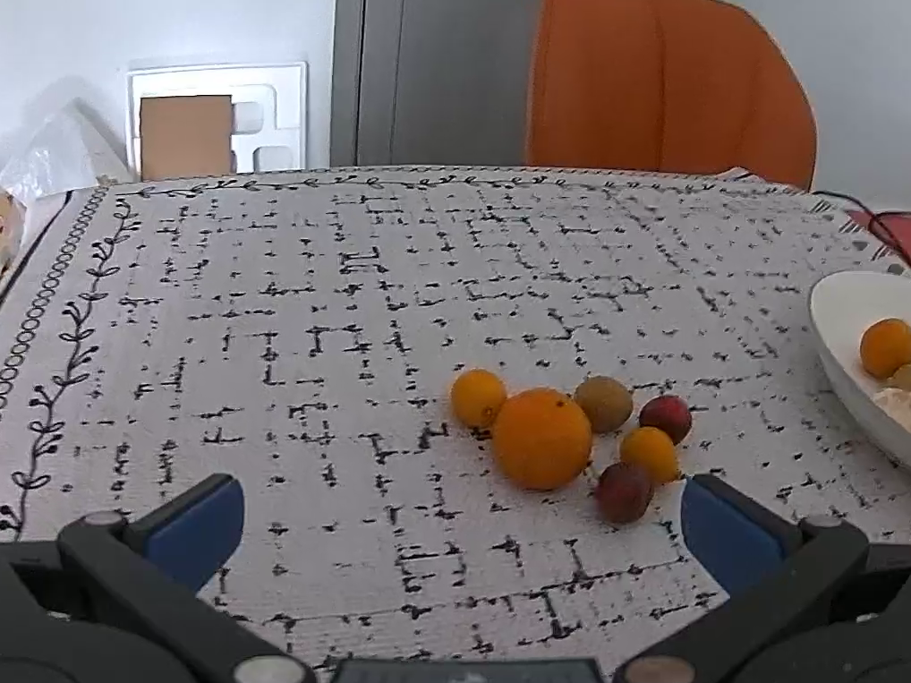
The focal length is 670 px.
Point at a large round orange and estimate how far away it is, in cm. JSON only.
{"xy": [540, 433], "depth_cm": 26.2}
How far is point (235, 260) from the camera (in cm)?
39.1
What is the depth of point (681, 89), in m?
0.851
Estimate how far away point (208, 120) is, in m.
1.545
